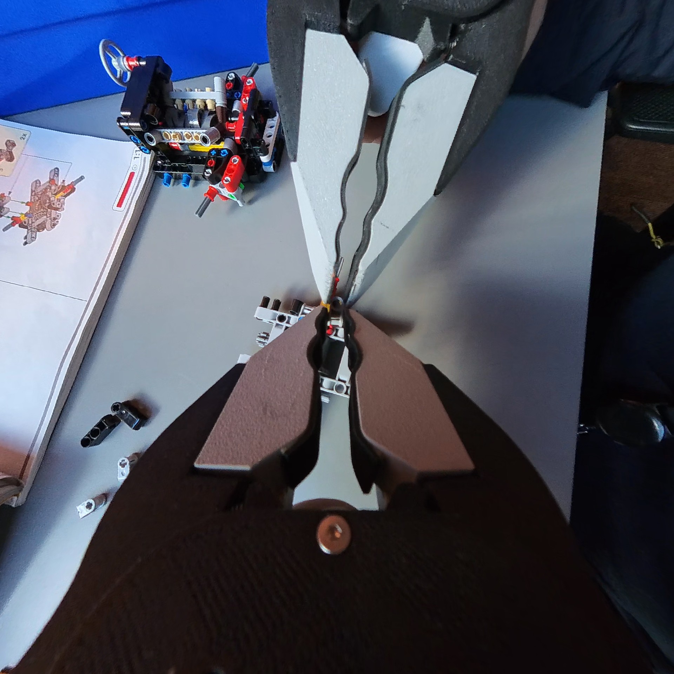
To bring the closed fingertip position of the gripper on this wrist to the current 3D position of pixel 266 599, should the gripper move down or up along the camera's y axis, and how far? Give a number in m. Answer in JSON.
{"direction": "down", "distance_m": 0.055}

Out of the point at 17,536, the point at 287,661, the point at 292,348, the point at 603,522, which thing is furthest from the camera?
the point at 603,522

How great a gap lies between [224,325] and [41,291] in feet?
0.462

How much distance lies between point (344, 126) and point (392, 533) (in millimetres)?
132

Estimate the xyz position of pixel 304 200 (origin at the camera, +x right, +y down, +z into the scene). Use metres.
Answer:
(-0.014, -0.059, 0.122)

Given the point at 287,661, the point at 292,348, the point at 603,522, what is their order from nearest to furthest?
the point at 287,661 → the point at 292,348 → the point at 603,522

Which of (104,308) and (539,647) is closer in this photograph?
(539,647)

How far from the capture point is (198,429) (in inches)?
2.87

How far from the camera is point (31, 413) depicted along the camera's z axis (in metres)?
0.191

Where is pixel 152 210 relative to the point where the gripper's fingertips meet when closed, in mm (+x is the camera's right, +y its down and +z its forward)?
(-145, -84, 70)

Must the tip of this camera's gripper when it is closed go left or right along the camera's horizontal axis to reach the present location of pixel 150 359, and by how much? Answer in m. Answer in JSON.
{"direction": "left", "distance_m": 0.131}

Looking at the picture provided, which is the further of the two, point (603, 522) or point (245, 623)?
point (603, 522)

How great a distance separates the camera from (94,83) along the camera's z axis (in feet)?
0.766

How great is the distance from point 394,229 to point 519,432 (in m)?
0.146

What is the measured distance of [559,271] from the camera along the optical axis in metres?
0.191

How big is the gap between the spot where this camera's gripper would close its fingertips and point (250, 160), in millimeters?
139

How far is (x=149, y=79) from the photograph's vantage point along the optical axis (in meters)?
0.183

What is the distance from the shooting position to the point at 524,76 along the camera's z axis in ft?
0.657

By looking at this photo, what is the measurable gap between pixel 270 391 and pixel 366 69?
12.0 centimetres

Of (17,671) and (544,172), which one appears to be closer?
(17,671)

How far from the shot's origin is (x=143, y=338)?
203 mm

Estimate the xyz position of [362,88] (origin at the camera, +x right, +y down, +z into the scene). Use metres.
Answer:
(0.009, -0.093, 0.106)

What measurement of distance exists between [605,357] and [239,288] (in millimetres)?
272

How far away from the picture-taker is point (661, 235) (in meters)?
0.381

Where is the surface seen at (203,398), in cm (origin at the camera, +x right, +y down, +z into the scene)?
(-3.9, 1.8, 8.2)

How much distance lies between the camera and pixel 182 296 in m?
0.206
